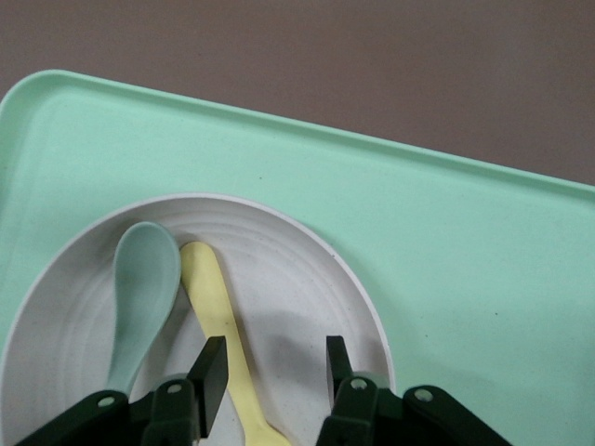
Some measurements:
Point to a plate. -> (307,307)
